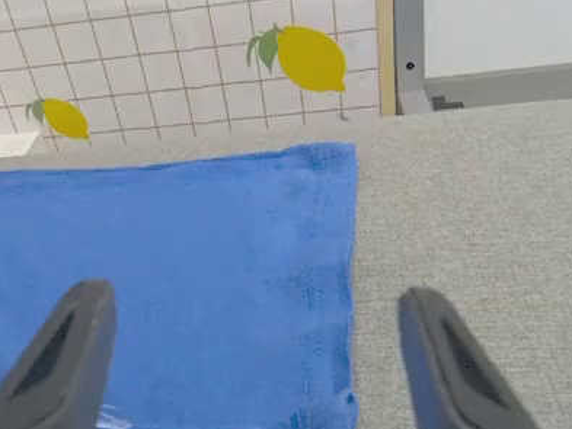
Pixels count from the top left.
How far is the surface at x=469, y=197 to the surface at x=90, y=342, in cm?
26.6 centimeters

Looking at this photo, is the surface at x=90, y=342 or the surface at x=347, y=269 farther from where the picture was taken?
The surface at x=347, y=269

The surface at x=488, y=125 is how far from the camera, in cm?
40.7 centimeters

